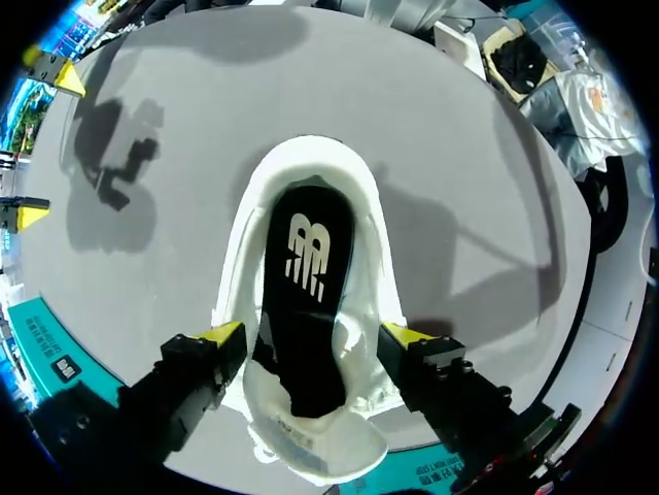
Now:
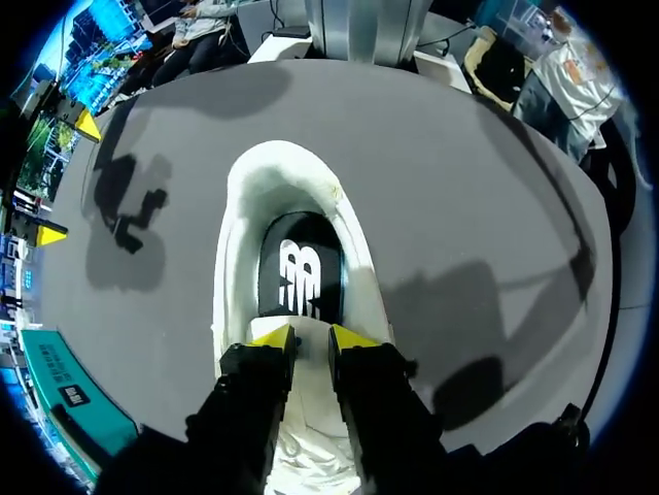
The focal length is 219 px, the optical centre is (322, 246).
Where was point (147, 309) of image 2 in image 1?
[137, 270]
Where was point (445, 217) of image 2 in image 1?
[440, 200]
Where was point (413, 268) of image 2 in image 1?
[404, 243]
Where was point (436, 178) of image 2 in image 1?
[438, 162]
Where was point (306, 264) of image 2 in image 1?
[315, 240]
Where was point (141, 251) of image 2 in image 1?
[128, 207]
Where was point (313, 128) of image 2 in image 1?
[325, 88]
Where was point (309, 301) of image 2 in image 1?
[314, 276]
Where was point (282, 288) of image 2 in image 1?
[289, 260]
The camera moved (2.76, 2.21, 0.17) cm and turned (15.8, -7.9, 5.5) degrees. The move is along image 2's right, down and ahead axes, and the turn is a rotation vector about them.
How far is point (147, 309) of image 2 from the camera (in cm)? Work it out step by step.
Same point in image 1: (137, 270)
Lens distortion: too large to triangulate
Depth ≈ 18.4 cm
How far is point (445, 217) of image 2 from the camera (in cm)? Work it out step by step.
Same point in image 1: (440, 200)
Lens distortion: too large to triangulate
Depth ≈ 18.8 cm
